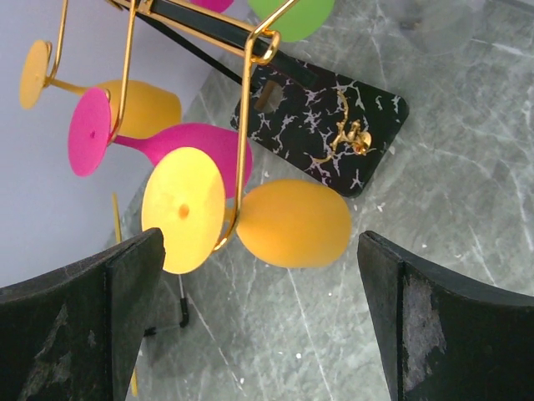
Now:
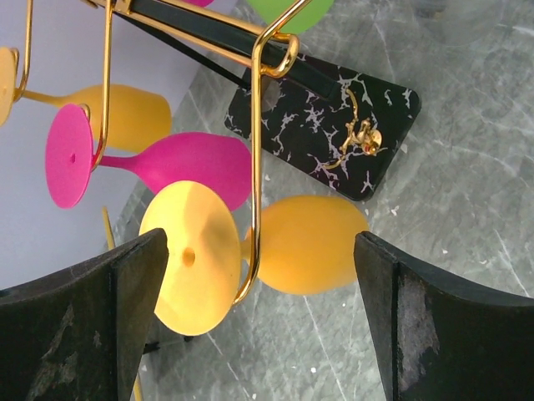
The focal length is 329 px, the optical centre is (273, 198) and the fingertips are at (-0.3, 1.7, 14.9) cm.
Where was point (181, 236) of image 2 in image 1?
[178, 194]
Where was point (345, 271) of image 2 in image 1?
[325, 248]
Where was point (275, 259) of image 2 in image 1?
[261, 228]
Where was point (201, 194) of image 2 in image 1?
[197, 158]
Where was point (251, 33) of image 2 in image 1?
[246, 31]
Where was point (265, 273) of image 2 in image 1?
[249, 238]
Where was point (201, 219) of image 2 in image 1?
[197, 181]
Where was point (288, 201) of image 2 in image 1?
[276, 182]
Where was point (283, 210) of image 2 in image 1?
[271, 189]
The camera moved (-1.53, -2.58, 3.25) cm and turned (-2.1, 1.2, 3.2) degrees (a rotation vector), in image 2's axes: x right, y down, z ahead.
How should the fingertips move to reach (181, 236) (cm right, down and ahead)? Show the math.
Same point in image 1: (178, 194)
Lens distortion: small
Corrected for the turn = (178, 194) rotated by (2.1, -1.2, -3.2) degrees = (170, 187)
Shift in y = 187 - 236 = -49 px
Pixels from centre = 187 - 198 = -11 px
Depth = (focal length * move down - pixels from centre * move ahead) / shift = (329 * (-2.58) - (-11) * 3.25) / (-49) = (-848.82 - (-35.75)) / (-49) = -813.07 / (-49) = 16.6 cm
Right of the camera = (x - centre x) * depth / focal length = (181 - 273) * 16.6 / 329 = -4.6 cm
Down from the camera = (y - centre y) * depth / focal length = (236 - 198) * 16.6 / 329 = 1.9 cm
From the fingertips = (right, down, depth) - fingertips = (-4.6, 1.9, 16.6) - (-0.3, 1.7, 14.9) = (-4.3, 0.2, 1.7) cm
Between the fingers? maybe
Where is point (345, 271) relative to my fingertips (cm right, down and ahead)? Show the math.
Same point in image 1: (325, 248)
Lens distortion: small
Corrected for the turn = (325, 248) rotated by (2.1, -1.2, -3.2) degrees = (320, 233)
Shift in y = 233 - 271 = -38 px
Pixels from centre = 233 - 198 = 35 px
Depth = (focal length * move down - pixels from centre * move ahead) / shift = (329 * (-2.58) - 35 * 3.25) / (-38) = (-848.82 - 113.75) / (-38) = -962.57 / (-38) = 25.3 cm
Right of the camera = (x - centre x) * depth / focal length = (345 - 273) * 25.3 / 329 = 5.5 cm
Down from the camera = (y - centre y) * depth / focal length = (271 - 198) * 25.3 / 329 = 5.6 cm
From the fingertips = (right, down, depth) - fingertips = (5.5, 5.6, 25.3) - (-0.3, 1.7, 14.9) = (5.8, 3.9, 10.4) cm
Between the fingers? no
